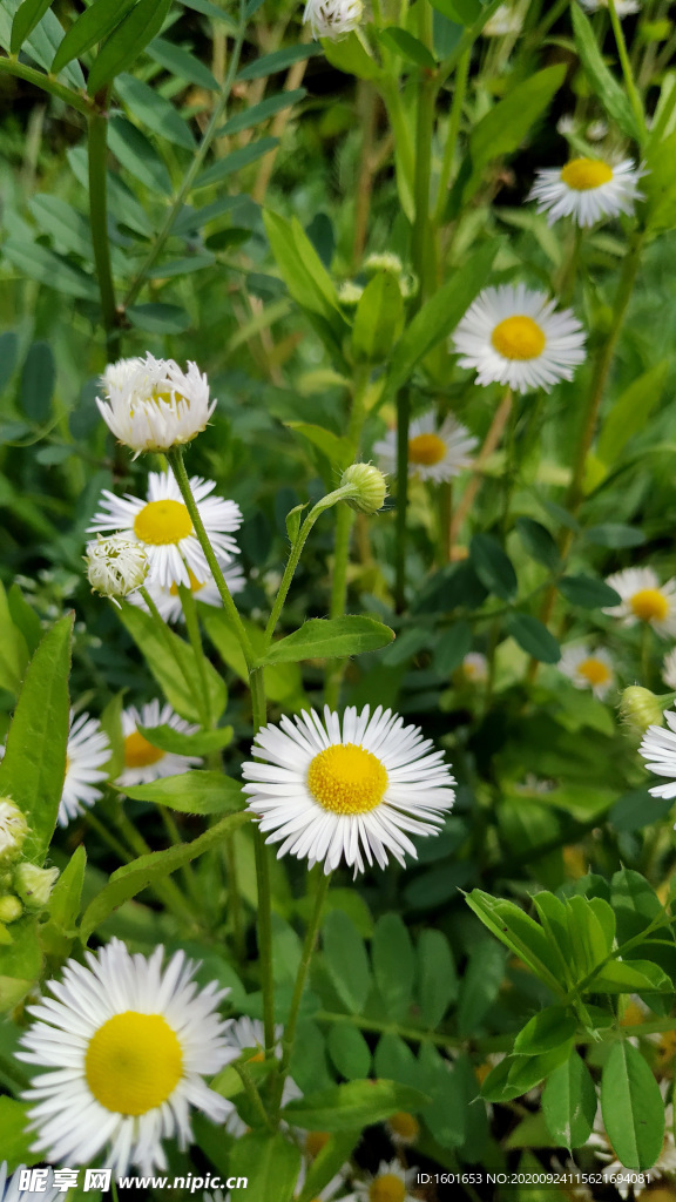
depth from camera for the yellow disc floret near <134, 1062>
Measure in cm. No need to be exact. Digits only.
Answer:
11
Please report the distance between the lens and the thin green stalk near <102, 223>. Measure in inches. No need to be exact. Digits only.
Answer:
6
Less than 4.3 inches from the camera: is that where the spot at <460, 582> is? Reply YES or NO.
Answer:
NO.
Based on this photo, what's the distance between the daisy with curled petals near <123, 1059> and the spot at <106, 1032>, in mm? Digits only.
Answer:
3
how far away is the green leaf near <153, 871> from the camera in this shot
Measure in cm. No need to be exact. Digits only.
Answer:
11
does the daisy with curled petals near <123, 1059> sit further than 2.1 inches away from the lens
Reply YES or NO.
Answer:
YES.
